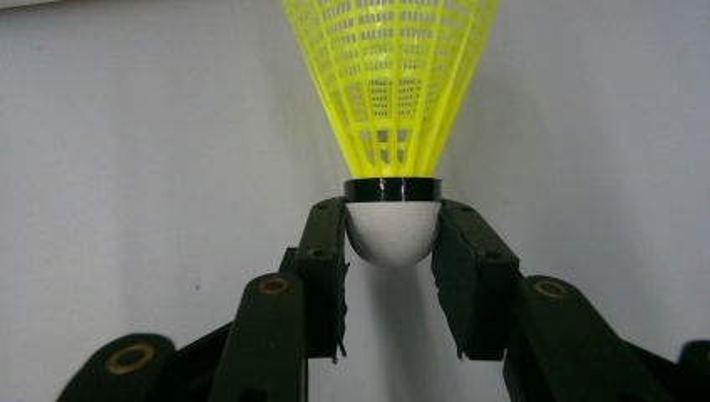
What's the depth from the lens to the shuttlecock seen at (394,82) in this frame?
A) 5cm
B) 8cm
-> B) 8cm
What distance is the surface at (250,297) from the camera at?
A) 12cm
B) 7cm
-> B) 7cm
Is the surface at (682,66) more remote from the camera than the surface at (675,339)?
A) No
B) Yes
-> B) Yes
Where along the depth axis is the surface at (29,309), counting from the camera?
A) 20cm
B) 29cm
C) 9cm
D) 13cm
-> D) 13cm
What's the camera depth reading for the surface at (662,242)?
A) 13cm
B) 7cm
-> A) 13cm
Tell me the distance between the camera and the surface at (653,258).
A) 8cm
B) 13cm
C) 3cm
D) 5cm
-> B) 13cm
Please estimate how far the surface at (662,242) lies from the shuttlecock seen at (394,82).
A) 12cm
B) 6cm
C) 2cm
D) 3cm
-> A) 12cm
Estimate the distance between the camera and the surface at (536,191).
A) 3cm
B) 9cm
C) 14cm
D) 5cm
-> C) 14cm
